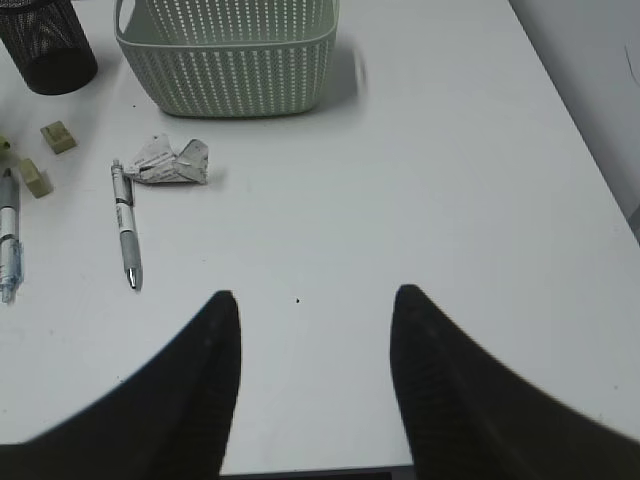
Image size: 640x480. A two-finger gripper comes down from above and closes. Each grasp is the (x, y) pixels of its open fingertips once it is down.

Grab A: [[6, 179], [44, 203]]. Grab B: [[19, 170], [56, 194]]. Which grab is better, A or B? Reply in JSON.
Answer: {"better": "B", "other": "slips"}

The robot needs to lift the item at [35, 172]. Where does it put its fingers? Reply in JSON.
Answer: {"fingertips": [[16, 191], [56, 173]]}

